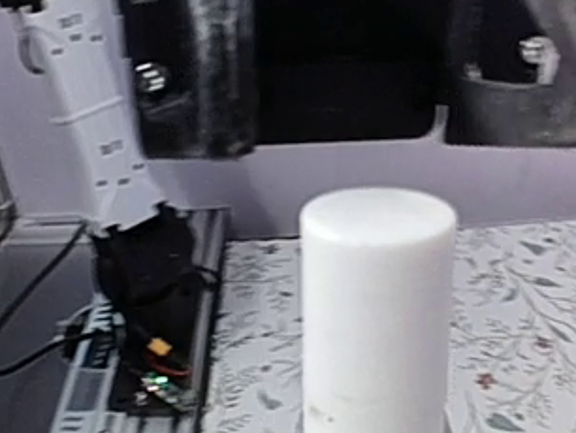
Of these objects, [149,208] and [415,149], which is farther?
[415,149]

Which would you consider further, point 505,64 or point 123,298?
point 123,298

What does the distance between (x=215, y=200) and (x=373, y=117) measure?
65.3 cm

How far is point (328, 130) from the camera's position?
0.149 meters

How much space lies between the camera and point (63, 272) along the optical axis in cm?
71.4

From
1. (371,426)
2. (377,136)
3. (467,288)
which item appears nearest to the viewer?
(371,426)

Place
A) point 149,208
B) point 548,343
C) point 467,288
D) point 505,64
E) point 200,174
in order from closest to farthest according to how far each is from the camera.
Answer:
point 505,64 < point 149,208 < point 548,343 < point 467,288 < point 200,174

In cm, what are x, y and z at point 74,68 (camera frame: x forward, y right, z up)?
(45.8, -16.3, 10.8)

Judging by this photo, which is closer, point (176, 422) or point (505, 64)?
point (505, 64)

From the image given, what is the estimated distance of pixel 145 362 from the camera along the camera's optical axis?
564mm

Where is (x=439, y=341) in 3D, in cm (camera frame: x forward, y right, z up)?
(6.0, 1.4, -1.2)

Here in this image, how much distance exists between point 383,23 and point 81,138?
37.9cm

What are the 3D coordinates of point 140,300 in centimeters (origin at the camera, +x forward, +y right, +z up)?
(53.8, -12.7, -7.2)

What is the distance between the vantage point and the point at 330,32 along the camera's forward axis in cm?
14.3

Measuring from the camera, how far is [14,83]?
0.705 metres

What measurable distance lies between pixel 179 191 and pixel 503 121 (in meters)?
0.703

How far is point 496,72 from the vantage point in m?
0.132

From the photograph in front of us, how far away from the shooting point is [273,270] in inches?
27.64

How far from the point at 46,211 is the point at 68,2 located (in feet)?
1.364

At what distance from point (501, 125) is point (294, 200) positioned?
26.20 inches

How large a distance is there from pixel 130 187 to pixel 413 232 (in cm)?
47.0

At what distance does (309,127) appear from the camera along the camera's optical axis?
0.148m

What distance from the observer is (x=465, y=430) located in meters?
0.501
